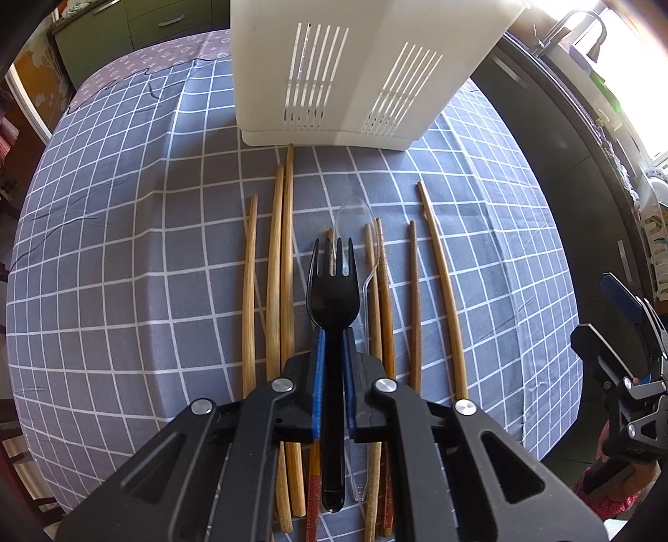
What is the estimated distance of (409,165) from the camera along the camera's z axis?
182mm

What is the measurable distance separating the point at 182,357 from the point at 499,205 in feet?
0.90

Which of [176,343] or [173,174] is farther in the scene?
[173,174]

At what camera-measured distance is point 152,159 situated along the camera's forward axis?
0.14 m

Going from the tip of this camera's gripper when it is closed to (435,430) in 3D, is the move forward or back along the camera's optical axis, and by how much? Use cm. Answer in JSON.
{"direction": "back", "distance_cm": 6.7}

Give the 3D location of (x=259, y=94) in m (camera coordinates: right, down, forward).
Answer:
(-0.040, -0.098, 0.112)

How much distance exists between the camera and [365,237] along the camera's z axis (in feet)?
0.51

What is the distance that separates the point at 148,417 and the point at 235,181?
155 mm

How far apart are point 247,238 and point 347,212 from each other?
6.4 cm

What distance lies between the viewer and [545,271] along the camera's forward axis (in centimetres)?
19.8

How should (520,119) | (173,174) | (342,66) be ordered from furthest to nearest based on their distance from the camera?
(520,119) → (173,174) → (342,66)

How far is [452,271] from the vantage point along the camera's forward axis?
0.17m

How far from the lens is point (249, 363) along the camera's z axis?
0.399 ft

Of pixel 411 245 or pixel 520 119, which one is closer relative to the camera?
pixel 411 245

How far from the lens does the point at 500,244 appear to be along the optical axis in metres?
0.19

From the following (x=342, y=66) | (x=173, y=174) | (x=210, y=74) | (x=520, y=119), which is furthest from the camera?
(x=520, y=119)

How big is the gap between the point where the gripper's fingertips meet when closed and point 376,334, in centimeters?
2.7

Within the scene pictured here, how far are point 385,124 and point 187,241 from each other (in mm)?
146

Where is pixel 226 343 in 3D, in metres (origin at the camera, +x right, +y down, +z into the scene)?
(-0.056, 0.037, 0.125)

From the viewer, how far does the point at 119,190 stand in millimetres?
128

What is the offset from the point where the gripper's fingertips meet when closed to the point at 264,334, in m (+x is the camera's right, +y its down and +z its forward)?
(-0.035, -0.003, 0.000)

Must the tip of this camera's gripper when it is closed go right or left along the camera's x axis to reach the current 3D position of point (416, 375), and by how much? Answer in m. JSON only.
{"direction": "right", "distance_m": 0.050}

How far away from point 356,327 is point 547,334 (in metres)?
0.20

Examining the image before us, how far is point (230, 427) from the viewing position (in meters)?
0.06

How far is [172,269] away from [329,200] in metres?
0.10

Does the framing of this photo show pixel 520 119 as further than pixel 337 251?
Yes

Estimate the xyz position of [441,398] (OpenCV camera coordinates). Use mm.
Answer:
(71, 82, 142)
